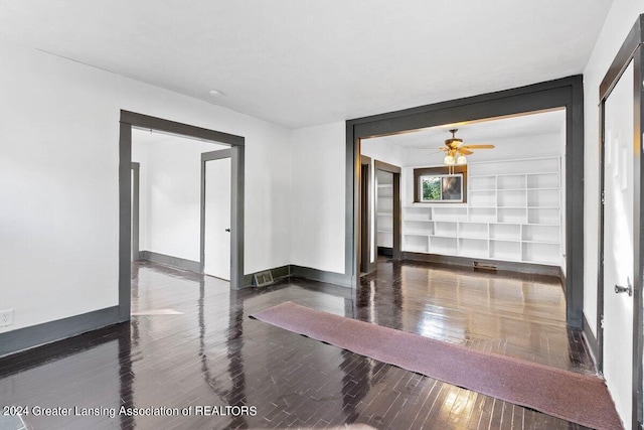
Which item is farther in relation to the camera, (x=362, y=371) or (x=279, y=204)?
(x=279, y=204)

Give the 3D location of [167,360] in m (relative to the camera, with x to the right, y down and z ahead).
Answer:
(-1.34, 1.26, 2.73)

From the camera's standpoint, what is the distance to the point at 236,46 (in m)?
2.94

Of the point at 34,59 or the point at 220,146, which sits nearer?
the point at 34,59

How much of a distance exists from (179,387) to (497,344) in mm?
2865

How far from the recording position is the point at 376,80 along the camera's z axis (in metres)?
3.70

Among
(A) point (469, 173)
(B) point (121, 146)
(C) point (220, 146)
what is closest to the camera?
(B) point (121, 146)

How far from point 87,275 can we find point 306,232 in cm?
342

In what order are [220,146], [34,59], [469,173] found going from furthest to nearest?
[469,173]
[220,146]
[34,59]

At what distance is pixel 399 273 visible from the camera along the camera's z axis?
6.38m

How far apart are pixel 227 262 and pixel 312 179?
83.9 inches

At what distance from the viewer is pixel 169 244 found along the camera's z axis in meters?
6.97

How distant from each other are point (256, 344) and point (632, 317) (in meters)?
2.78

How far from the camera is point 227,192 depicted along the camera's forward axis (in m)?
5.60

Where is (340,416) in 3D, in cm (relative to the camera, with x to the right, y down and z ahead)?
(12, 129, 202)

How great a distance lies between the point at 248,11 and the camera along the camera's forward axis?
2.40 meters

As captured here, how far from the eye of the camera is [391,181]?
8.23m

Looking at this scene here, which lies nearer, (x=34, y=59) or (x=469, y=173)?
(x=34, y=59)

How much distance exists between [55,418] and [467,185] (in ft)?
24.6

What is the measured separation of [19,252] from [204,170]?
11.2ft

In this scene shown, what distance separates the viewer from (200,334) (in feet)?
10.8

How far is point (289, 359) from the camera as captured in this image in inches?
110

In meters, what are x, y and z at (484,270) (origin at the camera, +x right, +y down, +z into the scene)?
(3.44, 1.17, 6.67)
